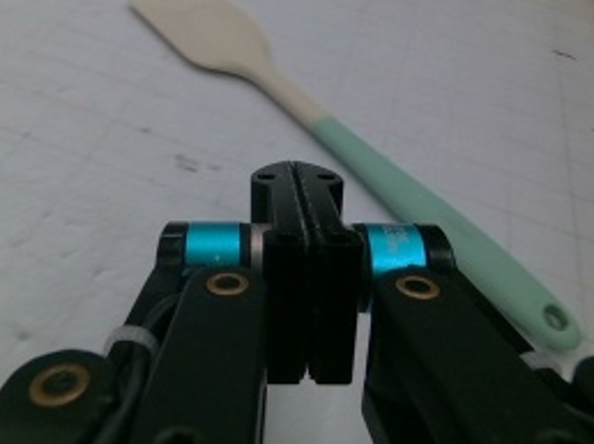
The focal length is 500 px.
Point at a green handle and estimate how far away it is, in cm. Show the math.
Pixel: (500, 277)
Opposite edges: (323, 120), (575, 345)
Size in the image = sqrt((575 - 323)^2 + (345 - 120)^2) = 338 px
Real size: about 10.6 cm
Depth = focal length * real size / size in the image = 500 * 10.6 / 338 = 15.7 cm
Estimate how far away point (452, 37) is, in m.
0.243
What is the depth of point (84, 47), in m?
0.207
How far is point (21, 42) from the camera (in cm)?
20.4
